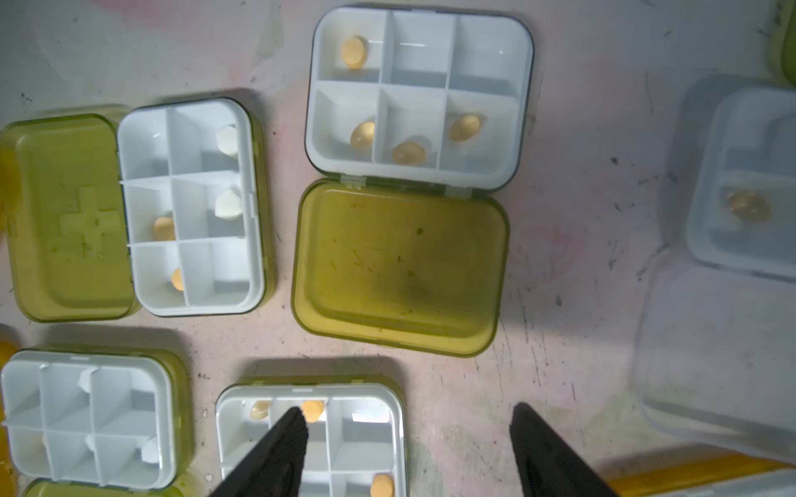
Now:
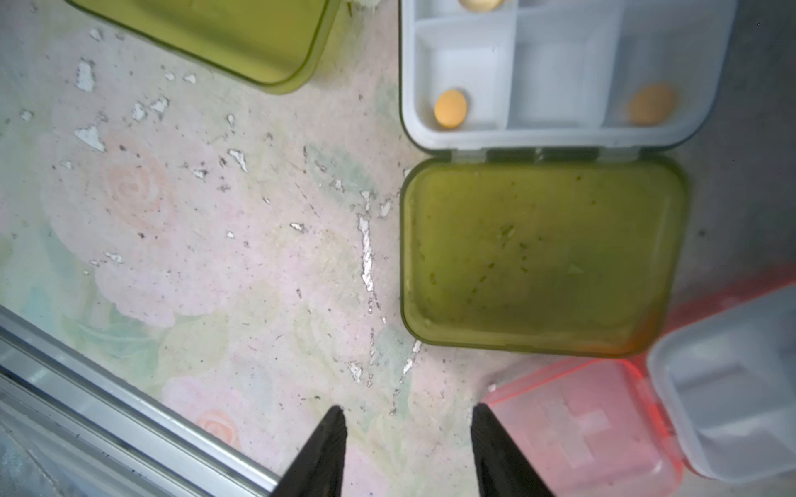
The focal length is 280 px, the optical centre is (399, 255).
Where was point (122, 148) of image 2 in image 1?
out of view
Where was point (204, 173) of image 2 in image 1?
out of view
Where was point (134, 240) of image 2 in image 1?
out of view
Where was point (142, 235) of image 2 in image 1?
out of view
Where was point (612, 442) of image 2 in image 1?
out of view
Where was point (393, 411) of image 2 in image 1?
out of view
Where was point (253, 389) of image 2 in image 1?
out of view
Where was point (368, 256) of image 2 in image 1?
out of view
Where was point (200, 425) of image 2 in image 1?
out of view
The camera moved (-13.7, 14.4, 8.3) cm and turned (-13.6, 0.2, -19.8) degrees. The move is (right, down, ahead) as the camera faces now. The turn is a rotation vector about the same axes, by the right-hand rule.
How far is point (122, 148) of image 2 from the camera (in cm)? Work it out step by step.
In image 1: out of view, so can't triangulate
Depth ≈ 13.2 cm
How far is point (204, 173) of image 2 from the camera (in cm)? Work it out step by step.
In image 1: out of view, so can't triangulate
Depth ≈ 12.9 cm
